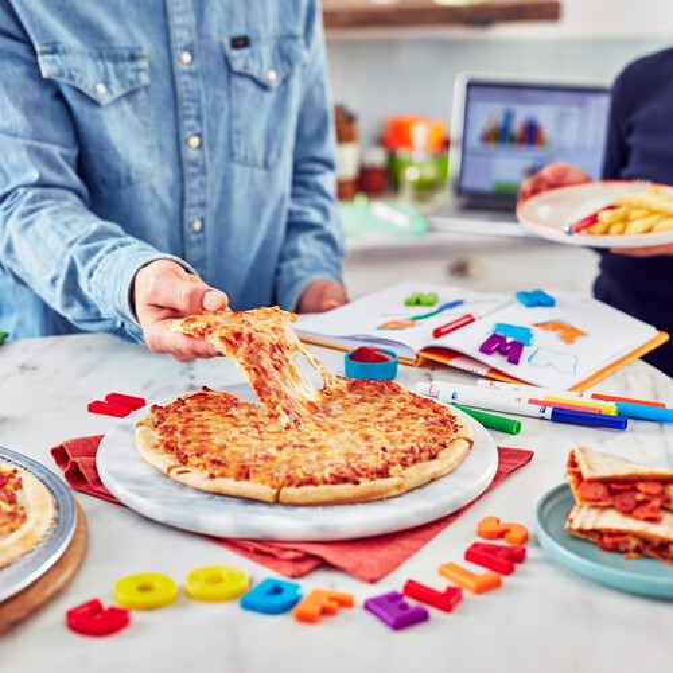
For the laptop versus the pizza at [298, 426], the larger object is the laptop.
Looking at the pizza at [298, 426] and the open notebook, the one further back is the open notebook.
The estimated distance from the open notebook at [539, 330] to the pizza at [298, 426] is 1.2 feet.
